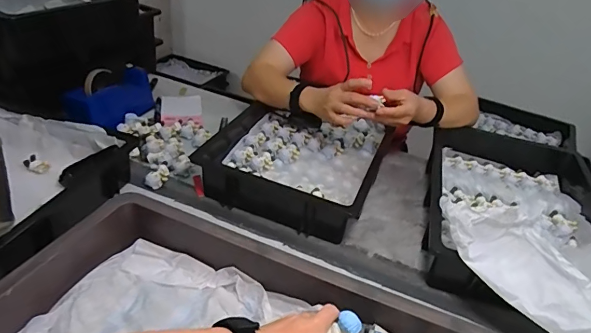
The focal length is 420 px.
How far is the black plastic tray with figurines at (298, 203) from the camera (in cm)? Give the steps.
Opposite edges: (189, 157), (360, 214)
True span ≈ 37.9 cm
Span in pixels = √((360 − 189)² + (214 − 157)²) = 180 px
Depth = focal length × true span / span in pixels = 420 × 37.9 / 180 = 88.4 cm
